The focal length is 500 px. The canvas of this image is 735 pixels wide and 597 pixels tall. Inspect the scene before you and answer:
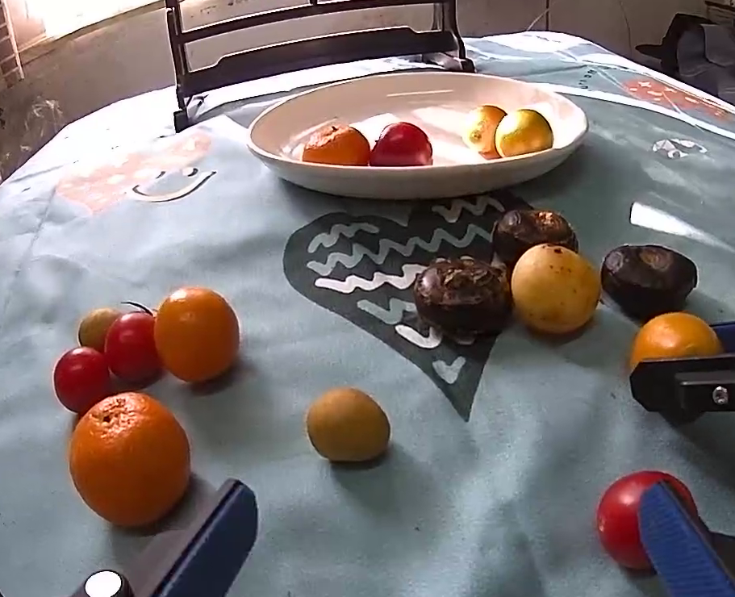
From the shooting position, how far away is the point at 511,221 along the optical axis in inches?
9.44

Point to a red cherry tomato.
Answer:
(632,519)

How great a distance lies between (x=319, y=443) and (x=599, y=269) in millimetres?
167

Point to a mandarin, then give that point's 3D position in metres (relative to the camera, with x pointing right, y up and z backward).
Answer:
[130, 460], at (-0.077, -0.049, -0.139)

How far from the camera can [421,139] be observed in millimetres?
292

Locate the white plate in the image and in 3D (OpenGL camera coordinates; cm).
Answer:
(528, 164), at (9.0, 7.9, -26.7)

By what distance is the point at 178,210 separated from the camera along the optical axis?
1.112 ft

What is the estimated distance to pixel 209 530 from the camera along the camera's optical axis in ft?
0.291

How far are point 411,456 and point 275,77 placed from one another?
61.5 cm

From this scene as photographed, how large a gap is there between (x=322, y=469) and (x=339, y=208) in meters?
0.177

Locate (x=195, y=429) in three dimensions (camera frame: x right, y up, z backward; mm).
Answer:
(-70, -50, -185)

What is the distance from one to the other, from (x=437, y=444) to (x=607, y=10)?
4.820 ft

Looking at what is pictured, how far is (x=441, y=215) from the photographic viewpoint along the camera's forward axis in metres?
0.287

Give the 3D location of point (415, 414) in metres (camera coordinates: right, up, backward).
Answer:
(0.017, -0.042, -0.178)

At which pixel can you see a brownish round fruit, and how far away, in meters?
(348, 423), 0.157 meters

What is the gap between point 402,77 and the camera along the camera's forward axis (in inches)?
18.04

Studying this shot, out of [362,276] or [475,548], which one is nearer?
[475,548]

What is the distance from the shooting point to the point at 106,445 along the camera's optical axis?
138 mm

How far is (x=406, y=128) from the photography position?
0.292 m

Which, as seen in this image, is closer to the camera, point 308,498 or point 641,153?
point 308,498
